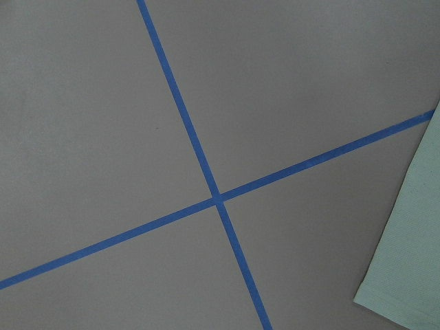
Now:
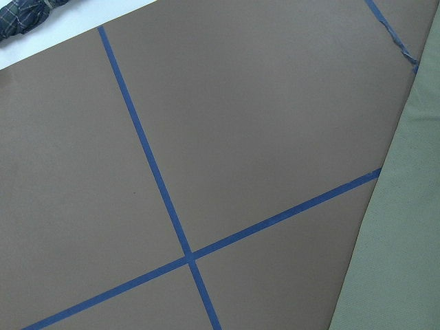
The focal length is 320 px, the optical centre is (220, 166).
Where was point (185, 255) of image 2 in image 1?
[212, 196]
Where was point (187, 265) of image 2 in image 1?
[215, 206]
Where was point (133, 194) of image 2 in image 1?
[155, 129]
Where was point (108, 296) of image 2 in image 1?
[130, 236]
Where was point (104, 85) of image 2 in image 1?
[121, 4]
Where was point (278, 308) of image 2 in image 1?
[312, 254]
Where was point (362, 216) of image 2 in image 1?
[410, 161]
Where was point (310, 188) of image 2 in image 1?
[354, 128]
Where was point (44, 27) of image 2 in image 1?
out of view
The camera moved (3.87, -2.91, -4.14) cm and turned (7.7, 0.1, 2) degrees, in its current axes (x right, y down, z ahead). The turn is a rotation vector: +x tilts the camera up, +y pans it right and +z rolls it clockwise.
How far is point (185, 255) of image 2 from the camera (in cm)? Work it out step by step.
Same point in image 1: (212, 196)
Lens distortion: small
With the camera's turn undone = (212, 196) rotated by (-7.7, -0.1, -2) degrees = (213, 240)
Parallax in x = 213 - 185 = 28 px
Pixels from centre = 213 - 220 = -7 px
Depth = (focal length * move right - pixels from centre * move ahead) / parallax = (320 * 3.87 - (-7) * (-4.14)) / 28 = (1238.4 - 28.98) / 28 = 1209.42 / 28 = 43.2 cm
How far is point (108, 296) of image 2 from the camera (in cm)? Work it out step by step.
Same point in image 1: (130, 236)
Lens distortion: small
With the camera's turn undone = (130, 236) rotated by (-7.7, -0.1, -2) degrees = (129, 286)
Parallax in x = 129 - 108 = 21 px
Pixels from centre = 129 - 220 = -91 px
Depth = (focal length * move right - pixels from centre * move ahead) / parallax = (320 * 3.87 - (-91) * (-4.14)) / 21 = (1238.4 - 376.74) / 21 = 861.66 / 21 = 41.0 cm
